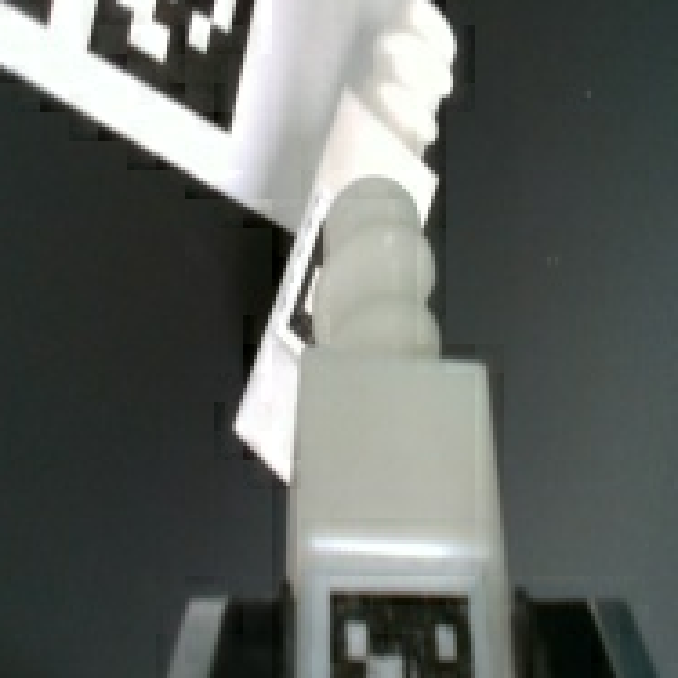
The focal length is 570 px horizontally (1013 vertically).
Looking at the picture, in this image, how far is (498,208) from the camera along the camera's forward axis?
19.0cm

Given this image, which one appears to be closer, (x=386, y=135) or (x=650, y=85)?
(x=386, y=135)

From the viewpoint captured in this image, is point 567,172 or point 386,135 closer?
point 386,135

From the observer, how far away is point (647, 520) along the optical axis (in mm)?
190

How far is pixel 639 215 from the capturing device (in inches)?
7.49

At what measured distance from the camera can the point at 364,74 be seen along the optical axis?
188mm

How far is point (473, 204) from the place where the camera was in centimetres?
18.9

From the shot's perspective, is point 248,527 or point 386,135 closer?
point 386,135

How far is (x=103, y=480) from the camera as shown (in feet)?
0.616

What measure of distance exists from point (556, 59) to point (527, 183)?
0.084ft

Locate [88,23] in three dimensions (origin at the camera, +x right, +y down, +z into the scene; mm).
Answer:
(-80, -57, 188)

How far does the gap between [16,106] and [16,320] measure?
3.8 cm

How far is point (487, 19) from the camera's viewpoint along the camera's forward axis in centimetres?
19.0

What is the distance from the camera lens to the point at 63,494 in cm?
18.8

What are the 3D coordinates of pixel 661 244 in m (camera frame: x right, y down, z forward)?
(0.109, -0.018, 0.190)

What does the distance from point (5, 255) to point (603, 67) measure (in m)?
0.199

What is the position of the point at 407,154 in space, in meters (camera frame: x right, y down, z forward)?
(0.019, -0.029, 0.159)

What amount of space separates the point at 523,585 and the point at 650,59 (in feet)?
0.358

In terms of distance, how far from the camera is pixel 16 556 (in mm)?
187

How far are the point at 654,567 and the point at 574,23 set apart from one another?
0.107 metres

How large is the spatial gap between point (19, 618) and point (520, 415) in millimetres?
166
